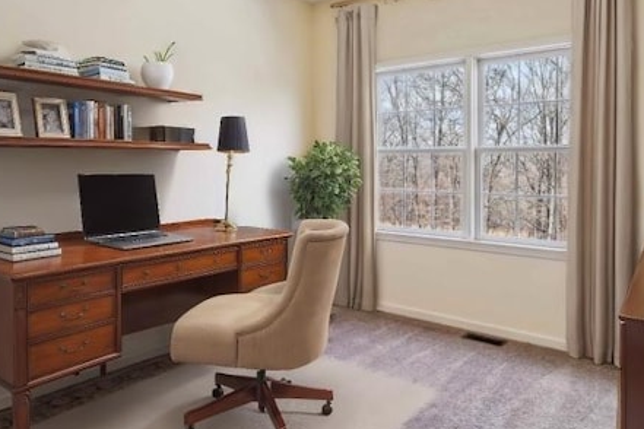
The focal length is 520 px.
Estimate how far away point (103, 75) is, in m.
2.654
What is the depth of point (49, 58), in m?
2.426
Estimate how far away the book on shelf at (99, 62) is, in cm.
266.0
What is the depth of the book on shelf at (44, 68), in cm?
245.1
